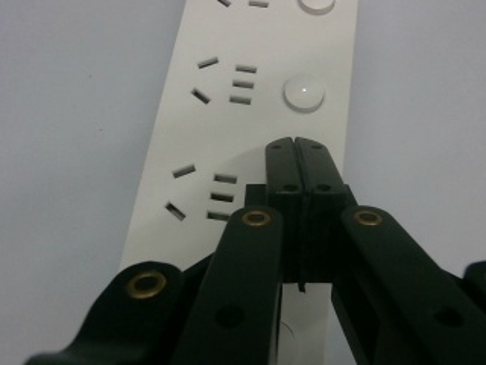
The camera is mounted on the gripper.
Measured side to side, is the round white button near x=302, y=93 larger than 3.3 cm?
No.

